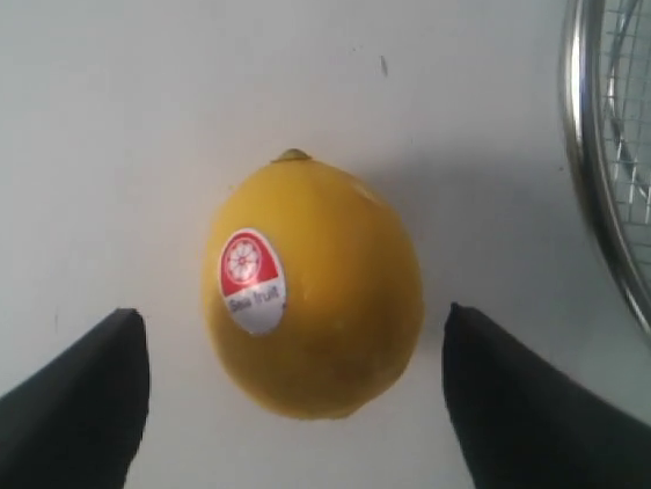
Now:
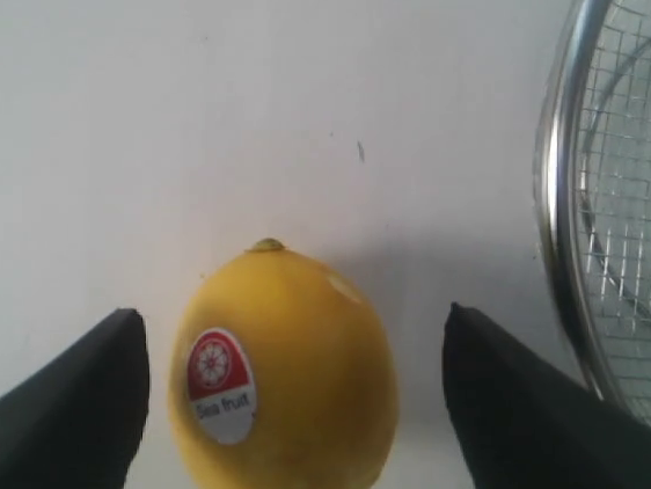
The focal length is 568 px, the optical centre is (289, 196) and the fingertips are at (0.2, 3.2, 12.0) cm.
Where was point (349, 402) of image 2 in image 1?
[375, 297]
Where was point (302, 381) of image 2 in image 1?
[330, 276]
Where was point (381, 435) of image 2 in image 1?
[407, 328]
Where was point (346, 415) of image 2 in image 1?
[373, 308]
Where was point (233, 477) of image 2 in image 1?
[266, 365]
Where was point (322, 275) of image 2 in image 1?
[347, 183]
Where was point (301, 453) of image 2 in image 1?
[329, 344]
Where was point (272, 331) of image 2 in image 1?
[300, 230]
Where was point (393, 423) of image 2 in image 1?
[419, 317]
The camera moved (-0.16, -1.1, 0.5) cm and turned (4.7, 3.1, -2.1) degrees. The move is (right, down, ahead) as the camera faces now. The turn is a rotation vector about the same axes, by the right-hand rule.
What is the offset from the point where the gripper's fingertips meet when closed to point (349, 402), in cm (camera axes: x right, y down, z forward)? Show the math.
Match in image 1: (375, 297)
Lens distortion: small
With the camera's turn undone = (375, 297) rotated by (-4.7, -3.1, 2.1) degrees = (340, 348)
Disparity in y = 348 - 402 = -54 px
Pixels from centre = 348 - 196 = 152 px
Depth = (focal length · move down - pixels from centre · move ahead) / disparity = (568 · (-1.1) - 152 · 0.5) / (-54) = (-624.8 - 76) / (-54) = -700.8 / (-54) = 13.0 cm
Right of the camera = (x - centre x) · depth / focal length = (349 - 289) · 13.0 / 568 = 1.4 cm
Down from the camera = (y - centre y) · depth / focal length = (402 - 196) · 13.0 / 568 = 4.7 cm
From the fingertips = (right, down, depth) - fingertips = (1.4, 4.7, 13.0) - (0.2, 3.2, 12.0) = (1.2, 1.5, 1.0) cm
Would closing now pinch that exact spot? maybe
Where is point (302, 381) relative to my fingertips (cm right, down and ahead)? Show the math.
Match in image 1: (330, 276)
Lens distortion: small
With the camera's turn undone = (330, 276) rotated by (-4.7, -3.1, 2.1) degrees = (296, 325)
Disparity in y = 325 - 381 = -56 px
Pixels from centre = 325 - 196 = 129 px
Depth = (focal length · move down - pixels from centre · move ahead) / disparity = (568 · (-1.1) - 129 · 0.5) / (-56) = (-624.8 - 64.5) / (-56) = -689.3 / (-56) = 12.3 cm
Right of the camera = (x - centre x) · depth / focal length = (302 - 289) · 12.3 / 568 = 0.3 cm
Down from the camera = (y - centre y) · depth / focal length = (381 - 196) · 12.3 / 568 = 4.0 cm
From the fingertips = (right, down, depth) - fingertips = (0.3, 4.0, 12.3) - (0.2, 3.2, 12.0) = (0.1, 0.8, 0.3) cm
Would closing now pinch that exact spot? yes
